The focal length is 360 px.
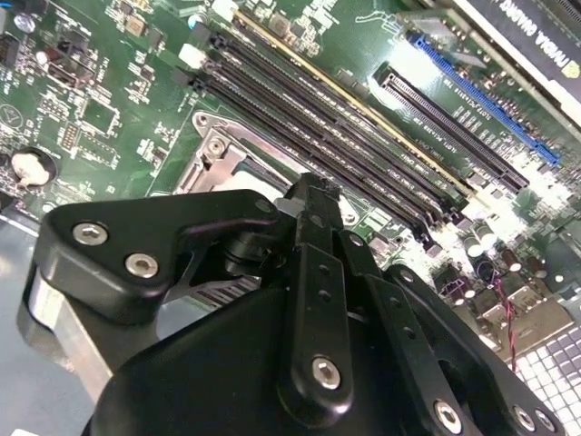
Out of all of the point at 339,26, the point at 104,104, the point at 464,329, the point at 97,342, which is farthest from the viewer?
the point at 104,104

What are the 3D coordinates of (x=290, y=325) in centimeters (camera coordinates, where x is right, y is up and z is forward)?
(0.0, -2.2, 7.2)

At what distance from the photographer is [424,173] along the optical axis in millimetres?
182

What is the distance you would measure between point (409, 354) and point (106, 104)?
17.7 centimetres

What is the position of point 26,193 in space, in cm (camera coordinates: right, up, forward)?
(-15.5, 1.4, 21.1)

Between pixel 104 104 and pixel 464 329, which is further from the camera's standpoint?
pixel 104 104

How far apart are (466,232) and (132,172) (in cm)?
18.8

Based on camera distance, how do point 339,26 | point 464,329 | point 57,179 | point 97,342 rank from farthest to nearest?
point 57,179 → point 339,26 → point 464,329 → point 97,342

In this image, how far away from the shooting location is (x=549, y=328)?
0.626 ft

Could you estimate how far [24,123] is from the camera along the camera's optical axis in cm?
18.7

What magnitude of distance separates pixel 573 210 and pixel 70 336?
0.750 ft

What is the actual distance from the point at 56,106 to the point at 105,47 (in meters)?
0.043

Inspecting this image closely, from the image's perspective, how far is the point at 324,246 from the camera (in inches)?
4.24

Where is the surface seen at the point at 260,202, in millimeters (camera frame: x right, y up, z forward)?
(-9, 4, 113)

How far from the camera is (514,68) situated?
0.305 ft

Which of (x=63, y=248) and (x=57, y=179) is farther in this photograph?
(x=57, y=179)

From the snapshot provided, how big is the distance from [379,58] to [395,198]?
0.071 meters

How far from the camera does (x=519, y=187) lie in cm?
17.4

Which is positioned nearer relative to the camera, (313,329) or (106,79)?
(313,329)

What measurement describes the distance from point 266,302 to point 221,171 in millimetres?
116

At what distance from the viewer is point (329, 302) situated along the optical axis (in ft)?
0.265

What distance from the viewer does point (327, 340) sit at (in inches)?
2.75

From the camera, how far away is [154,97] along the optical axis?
0.572 ft
